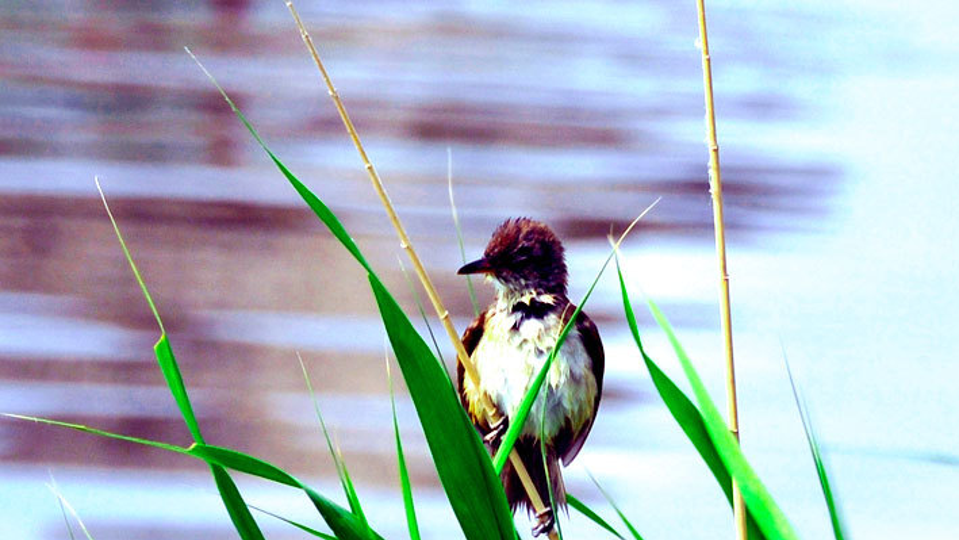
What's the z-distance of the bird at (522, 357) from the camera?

0.652 meters

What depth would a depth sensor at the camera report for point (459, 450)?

0.441 meters

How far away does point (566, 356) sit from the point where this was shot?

0.657 meters

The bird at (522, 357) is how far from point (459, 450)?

0.214 meters

